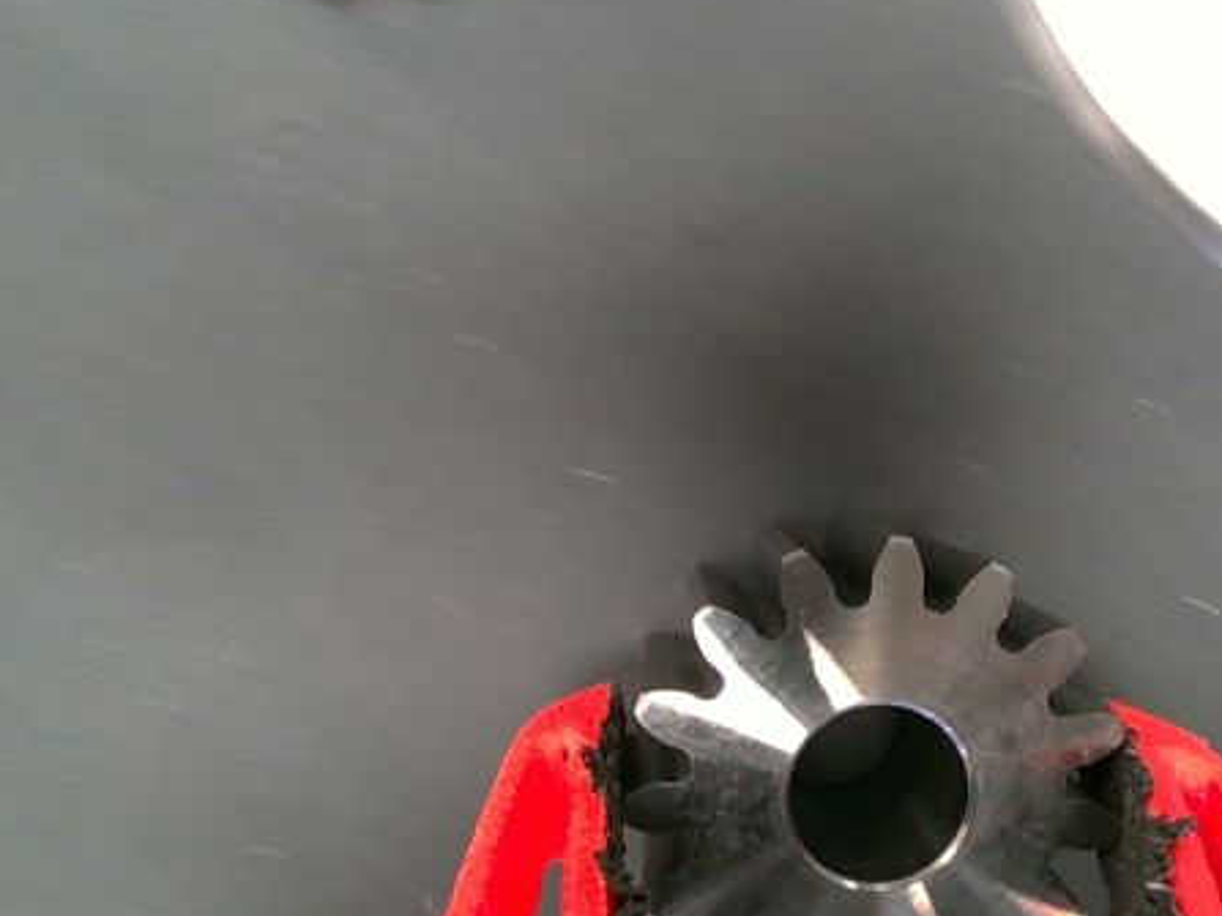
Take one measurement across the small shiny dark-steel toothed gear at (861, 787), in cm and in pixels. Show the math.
Real span ≈ 3.5 cm
Endpoints: (687, 773), (1095, 808)
Span in the image = √((1095 - 687)² + (808 - 773)²) = 409 px
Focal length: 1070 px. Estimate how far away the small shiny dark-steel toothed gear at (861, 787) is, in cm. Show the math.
Depth = focal length × real span / span in the image = 1070 × 3.5 / 409 = 9.2 cm
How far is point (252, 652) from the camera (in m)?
0.105
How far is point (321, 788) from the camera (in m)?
0.106
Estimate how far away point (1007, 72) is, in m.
0.111
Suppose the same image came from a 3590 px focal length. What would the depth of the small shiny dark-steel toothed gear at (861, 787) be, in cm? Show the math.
Depth = focal length × real span / span in the image = 3590 × 3.5 / 409 = 30.7 cm
